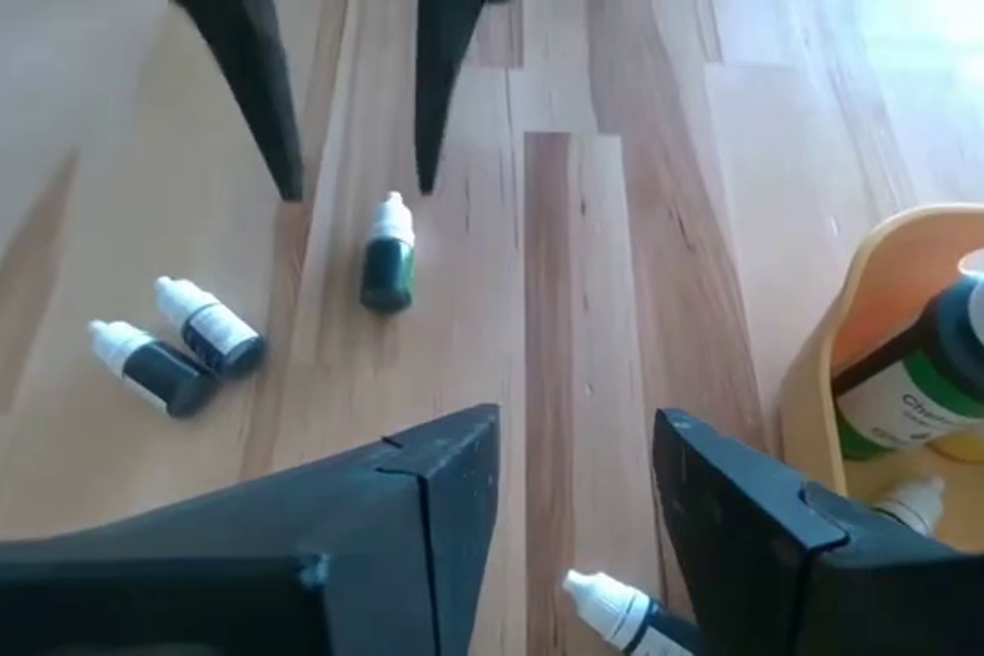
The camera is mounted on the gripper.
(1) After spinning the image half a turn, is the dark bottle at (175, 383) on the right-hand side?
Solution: yes
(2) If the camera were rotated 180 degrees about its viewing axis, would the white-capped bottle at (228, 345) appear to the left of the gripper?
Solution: no
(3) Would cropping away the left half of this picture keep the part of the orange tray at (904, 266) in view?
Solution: yes
